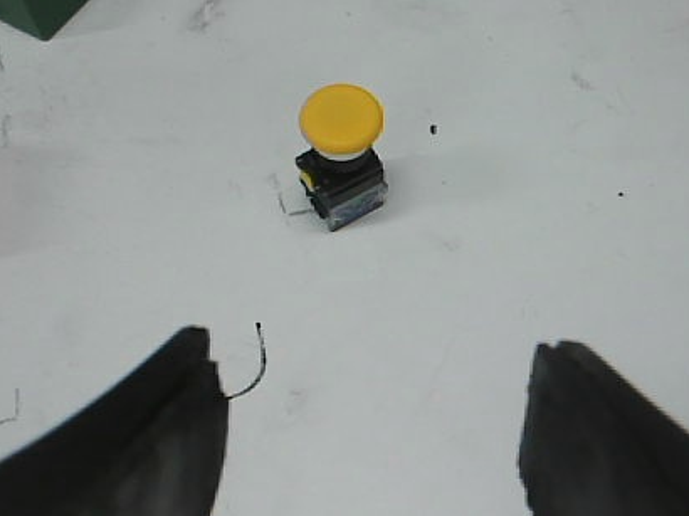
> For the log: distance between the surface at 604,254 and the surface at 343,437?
Looks like 16.1 cm.
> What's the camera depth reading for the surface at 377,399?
Close to 38.7 cm.
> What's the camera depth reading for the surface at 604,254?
That's 41.7 cm.
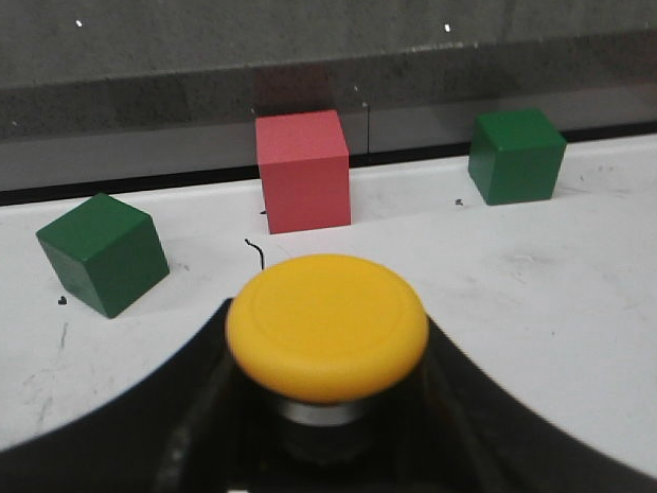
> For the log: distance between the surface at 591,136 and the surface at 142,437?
Looks like 46.3 cm.
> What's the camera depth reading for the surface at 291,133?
Close to 35.6 cm.
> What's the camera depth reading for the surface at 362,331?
That's 9.3 cm.
